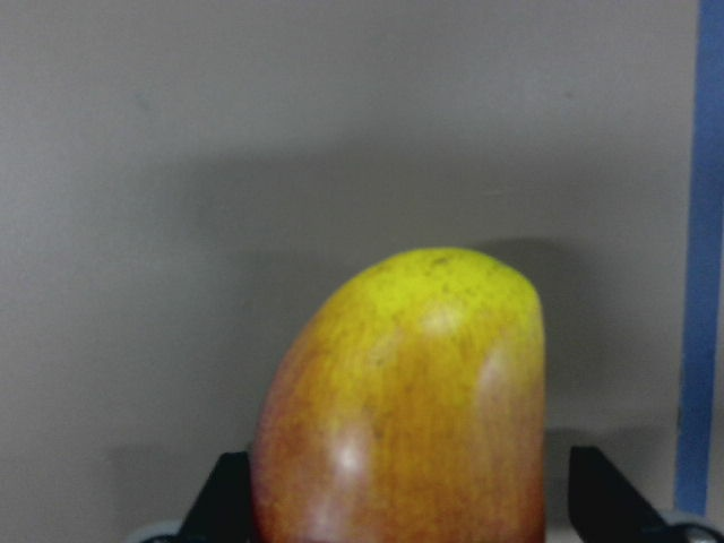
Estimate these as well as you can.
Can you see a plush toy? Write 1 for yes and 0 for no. 0
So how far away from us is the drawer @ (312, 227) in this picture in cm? not in frame
